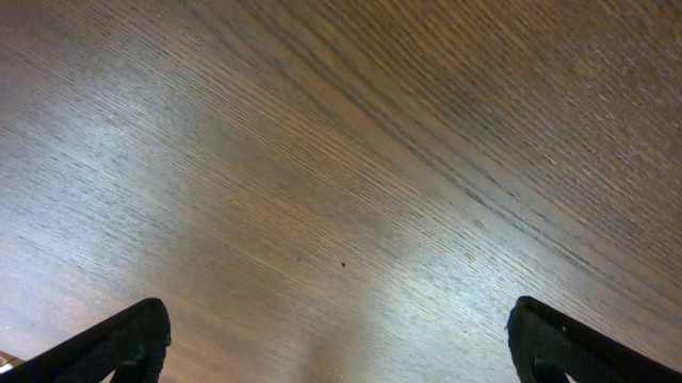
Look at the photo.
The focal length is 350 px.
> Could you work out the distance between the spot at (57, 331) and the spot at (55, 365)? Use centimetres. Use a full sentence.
The direct distance between the spot at (57, 331) and the spot at (55, 365) works out to 32.2 cm.
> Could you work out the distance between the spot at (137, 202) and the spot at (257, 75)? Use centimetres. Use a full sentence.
The direct distance between the spot at (137, 202) and the spot at (257, 75) works out to 11.2 cm.
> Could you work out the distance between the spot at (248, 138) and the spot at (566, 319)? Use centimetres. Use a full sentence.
The direct distance between the spot at (248, 138) and the spot at (566, 319) works out to 14.1 cm.
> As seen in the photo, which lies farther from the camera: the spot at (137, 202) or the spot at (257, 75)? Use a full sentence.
Checking the spot at (137, 202) against the spot at (257, 75), the farther from the camera turns out to be the spot at (137, 202).
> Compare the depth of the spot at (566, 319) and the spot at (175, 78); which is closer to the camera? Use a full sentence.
From the camera's viewpoint, the closer of the spot at (566, 319) and the spot at (175, 78) is the spot at (566, 319).
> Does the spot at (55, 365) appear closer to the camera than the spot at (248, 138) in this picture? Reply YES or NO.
YES
